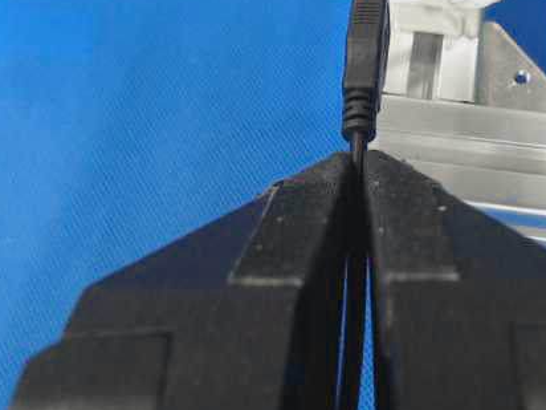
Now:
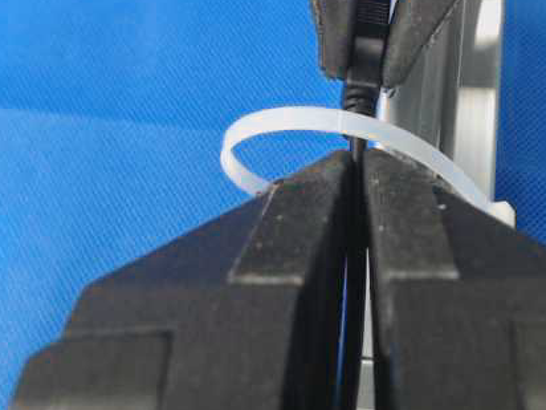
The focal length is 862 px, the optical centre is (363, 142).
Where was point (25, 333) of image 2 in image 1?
[110, 101]
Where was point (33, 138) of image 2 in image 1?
out of view
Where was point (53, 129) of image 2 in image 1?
out of view
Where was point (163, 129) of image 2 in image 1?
out of view
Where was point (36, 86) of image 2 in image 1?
out of view
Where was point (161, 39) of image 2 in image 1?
out of view
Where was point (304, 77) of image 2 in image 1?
out of view
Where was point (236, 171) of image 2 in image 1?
out of view
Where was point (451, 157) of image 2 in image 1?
out of view
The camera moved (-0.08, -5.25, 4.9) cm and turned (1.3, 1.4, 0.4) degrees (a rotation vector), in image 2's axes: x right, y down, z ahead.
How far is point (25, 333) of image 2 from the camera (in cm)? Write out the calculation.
Same point in image 1: (110, 101)
Lens distortion: small
Without the rotation = (110, 101) rotated by (-1.3, -1.4, -0.4) degrees = (87, 122)
Shift in y = 122 - 333 = -211 px
Pixels from centre = 122 - 142 = -20 px
Depth = (focal length × move down - pixels from centre × move ahead) / shift = (862 × (-5.25) - (-20) × 4.9) / (-211) = (-4525.5 - (-98)) / (-211) = -4427.5 / (-211) = 21.0 cm
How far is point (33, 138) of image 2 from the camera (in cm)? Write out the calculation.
Same point in image 1: out of view, so can't triangulate
Depth by eye ≈ 23.6 cm
